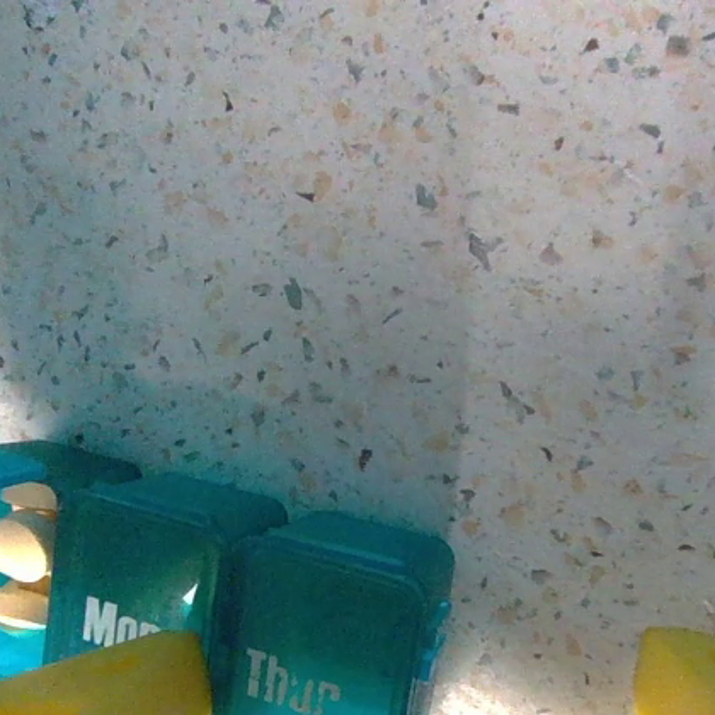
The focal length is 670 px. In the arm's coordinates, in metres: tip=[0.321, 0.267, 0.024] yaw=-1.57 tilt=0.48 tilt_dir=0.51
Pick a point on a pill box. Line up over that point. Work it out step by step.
Pill box: at (317, 613)
Going straight down, the gripper lands at: (419, 662)
Error right in the picture ≈ -0.013 m
Error up in the picture ≈ 0.008 m
Picture right, in the arm's axes = (cos(yaw), sin(yaw)) = (cos(-1.57), sin(-1.57)) = (0.001, -1.000)
Picture up, in the arm's axes = (-sin(yaw), cos(yaw)) = (1.000, 0.001)
Move = error right × picture right + error up × picture up = -0.013 × (0.001, -1.000) + 0.008 × (1.000, 0.001) = (0.008, 0.013) m
New position = tip + move = (0.321, 0.267) + (0.008, 0.013) = (0.329, 0.280) m
Length of the move = √(0.008² + 0.013²) = 0.015 m
Lined up before the move (within 0.02 m)? 0.015 < 0.02, so yes
